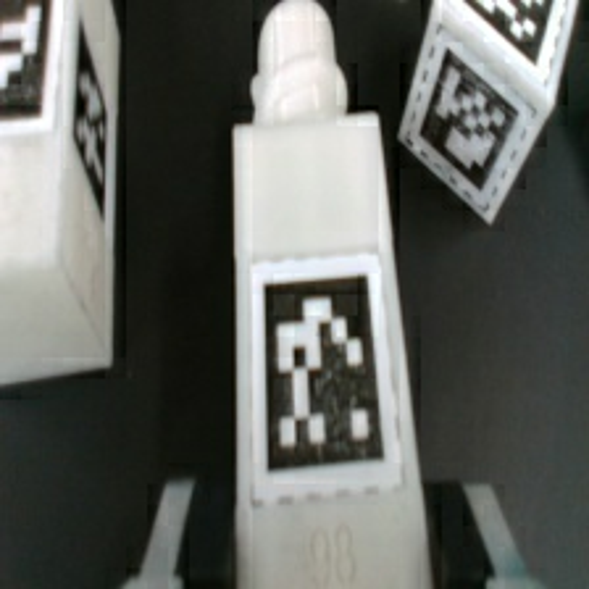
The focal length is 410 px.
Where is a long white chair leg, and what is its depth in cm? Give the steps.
Location: (316, 237)
Endpoints: (237, 298), (398, 292)
Size in pixels = √((398 − 237)² + (298 − 292)²) = 161 px
True size ≈ 3.0 cm
Depth = focal length × true size / size in pixels = 410 × 3.0 / 161 = 7.6 cm
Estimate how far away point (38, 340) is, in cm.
8.9
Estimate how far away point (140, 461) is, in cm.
9.6
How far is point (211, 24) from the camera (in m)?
0.134
